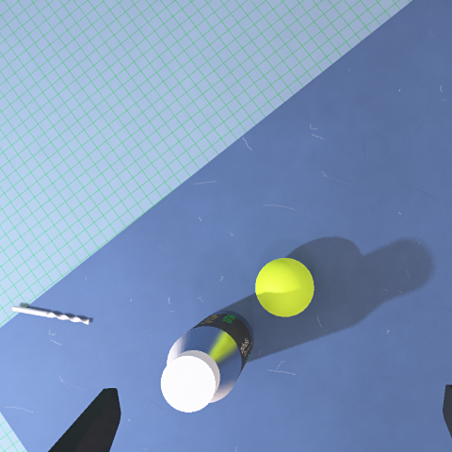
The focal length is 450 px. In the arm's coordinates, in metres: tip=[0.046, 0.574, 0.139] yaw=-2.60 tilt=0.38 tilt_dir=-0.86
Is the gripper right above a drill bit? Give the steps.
Drill bit: pixel (48, 314)
Where the gripper would land: (297, 300)
Offset right in the image ~ -0.202 m
Offset up in the image ~ -0.016 m
Image right, in the arm's axes = (cos(yaw), sin(yaw)) = (cos(-2.60), sin(-2.60)) = (-0.857, -0.516)
Image up, in the arm's axes = (-sin(yaw), cos(yaw)) = (0.516, -0.857)
Move = offset right * image right + offset up * image up = -0.202 * (-0.857, -0.516) + (-0.016) * (0.516, -0.857) = (0.165, 0.118) m
Goal = tip + move = (0.046, 0.574) + (0.165, 0.118) = (0.211, 0.692) m
Length of the move = sqrt(0.165**2 + 0.118**2) = 0.203 m
Lined up (within 0.02 m)? 0.203 >= 0.02, so no
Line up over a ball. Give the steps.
Ball: pixel (284, 287)
Where the gripper would land: (297, 300)
Offset right in the image ~ -0.008 m
Offset up in the image ~ 0.010 m
Image right, in the arm's axes = (cos(yaw), sin(yaw)) = (cos(-2.60), sin(-2.60)) = (-0.857, -0.516)
Image up, in the arm's axes = (-sin(yaw), cos(yaw)) = (0.516, -0.857)
Move = offset right * image right + offset up * image up = -0.008 * (-0.857, -0.516) + 0.010 * (0.516, -0.857) = (0.012, -0.004) m
Goal = tip + move = (0.046, 0.574) + (0.012, -0.004) = (0.058, 0.570) m
Length of the move = sqrt(0.012**2 + (-0.004)**2) = 0.013 m
Already lined up (within 0.02 m)? 0.013 < 0.02, so yes
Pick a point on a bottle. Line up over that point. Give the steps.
Bottle: pixel (207, 361)
Where the gripper would land: (297, 300)
Offset right in the image ~ -0.049 m
Offset up in the image ~ -0.024 m
Image right, in the arm's axes = (cos(yaw), sin(yaw)) = (cos(-2.60), sin(-2.60)) = (-0.857, -0.516)
Image up, in the arm's axes = (-sin(yaw), cos(yaw)) = (0.516, -0.857)
Move = offset right * image right + offset up * image up = -0.049 * (-0.857, -0.516) + (-0.024) * (0.516, -0.857) = (0.030, 0.046) m
Goal = tip + move = (0.046, 0.574) + (0.030, 0.046) = (0.076, 0.620) m
Length of the move = sqrt(0.030**2 + 0.046**2) = 0.055 m
Already lined up (within 0.02 m)? 0.055 >= 0.02, so no
